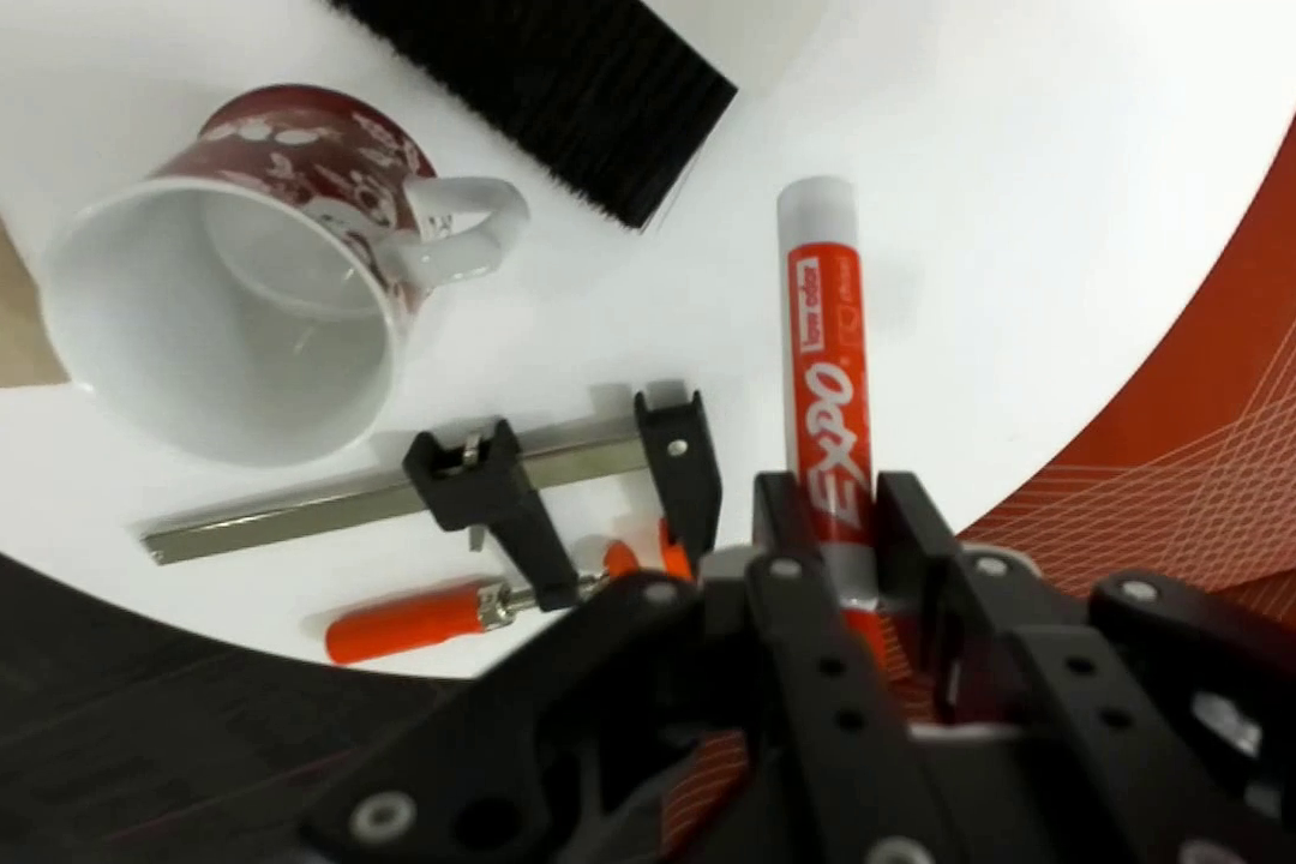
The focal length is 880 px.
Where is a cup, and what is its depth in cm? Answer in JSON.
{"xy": [238, 280], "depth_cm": 31.8}
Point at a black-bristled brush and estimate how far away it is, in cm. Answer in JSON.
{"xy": [574, 70], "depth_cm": 27.4}
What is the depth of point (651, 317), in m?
0.347
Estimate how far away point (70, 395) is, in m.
0.350
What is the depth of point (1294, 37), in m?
0.299
